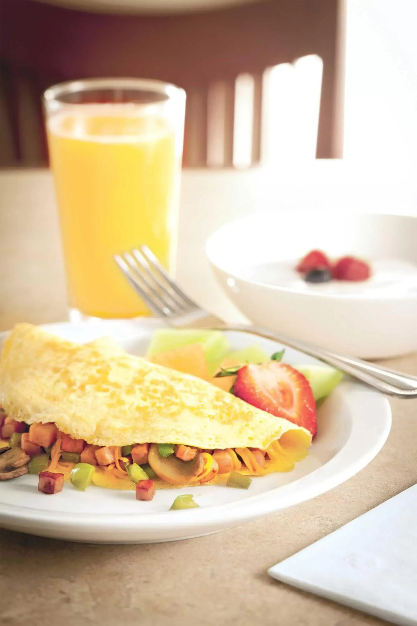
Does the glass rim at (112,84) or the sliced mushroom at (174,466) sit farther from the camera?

The glass rim

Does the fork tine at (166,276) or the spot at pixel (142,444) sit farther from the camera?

The fork tine at (166,276)

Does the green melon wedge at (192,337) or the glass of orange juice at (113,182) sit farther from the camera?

The glass of orange juice

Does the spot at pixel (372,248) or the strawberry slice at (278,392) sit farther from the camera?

The spot at pixel (372,248)

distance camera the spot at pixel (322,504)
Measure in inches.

17.6 inches

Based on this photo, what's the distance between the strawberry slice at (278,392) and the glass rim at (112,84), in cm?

26.6 centimetres

